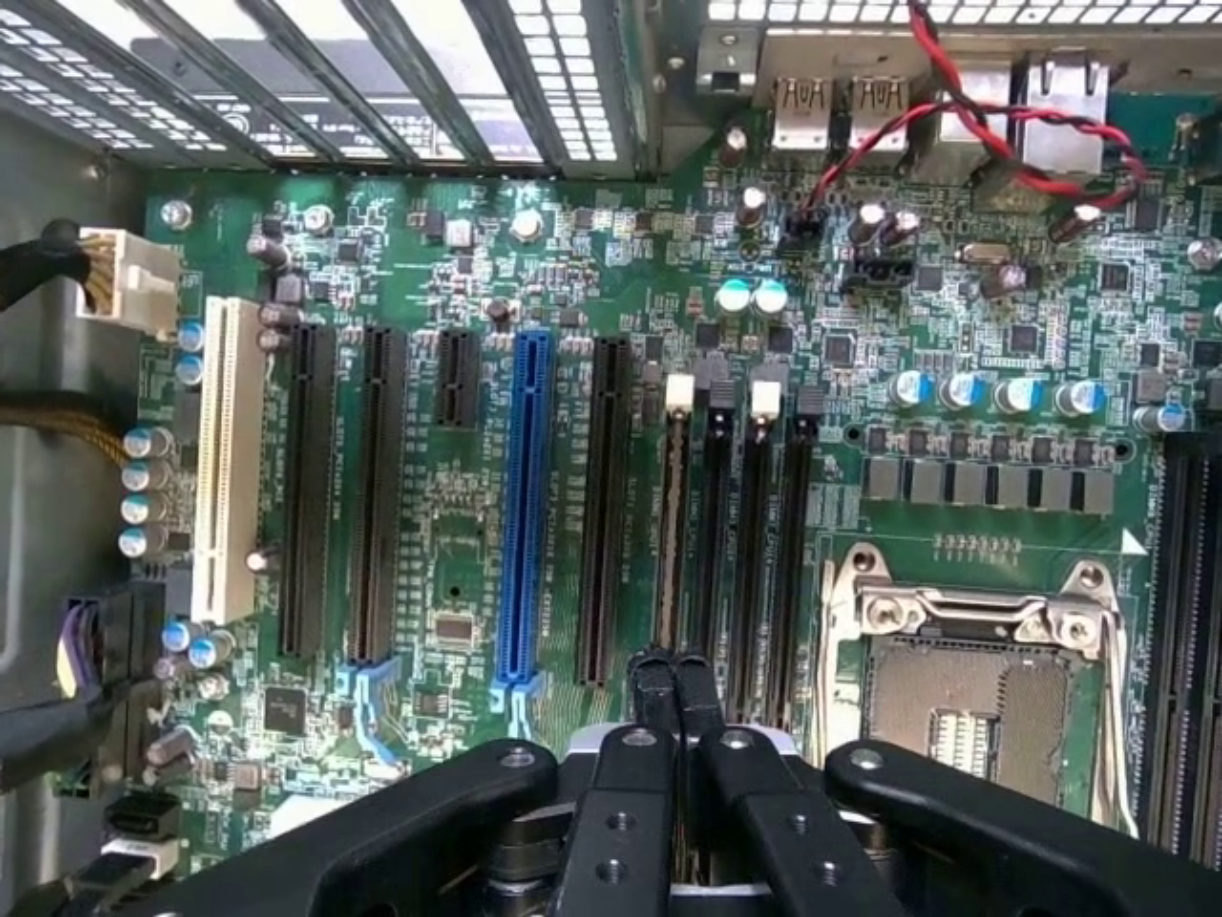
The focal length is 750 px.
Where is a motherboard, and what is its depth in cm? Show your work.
Location: (489, 438)
Edges: (125, 510), (1207, 466)
Span in pixels = √((1207 - 125)² + (510 - 466)²) = 1083 px
Actual span ≈ 28.0 cm
Distance = focal length · actual span / span in pixels = 750 · 28.0 / 1083 = 19.4 cm
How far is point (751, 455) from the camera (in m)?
0.192
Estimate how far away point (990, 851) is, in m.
0.085
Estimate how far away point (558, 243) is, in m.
0.200
